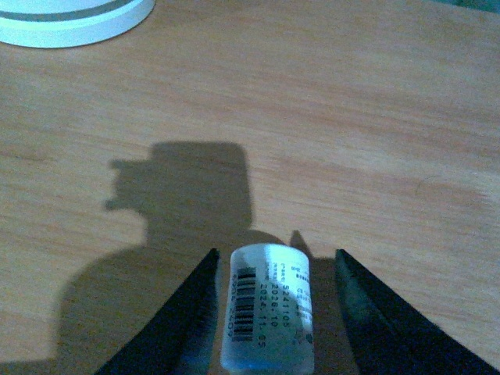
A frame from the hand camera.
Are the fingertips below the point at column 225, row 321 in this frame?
No.
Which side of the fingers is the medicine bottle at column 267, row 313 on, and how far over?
Left by 0.003 metres.
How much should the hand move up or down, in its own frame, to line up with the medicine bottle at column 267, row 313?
Down by 0.006 metres.
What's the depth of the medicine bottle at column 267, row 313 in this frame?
Roughly 0.090 metres.
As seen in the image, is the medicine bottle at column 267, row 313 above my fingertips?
No.
